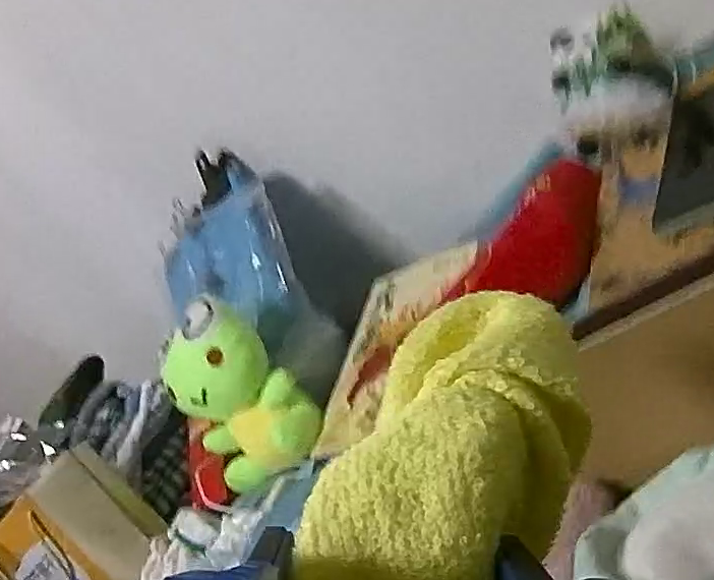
Guess how far the point at (280, 120) is from the lens. Give it in m. Return JSON. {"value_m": 0.788}
Which is the more faraway one, the point at (608, 11) or the point at (218, 66)? Return JSON. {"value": "point at (218, 66)"}
need distance the point at (280, 120) to the point at (608, 11)
Give it in m. Return JSON. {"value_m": 0.359}
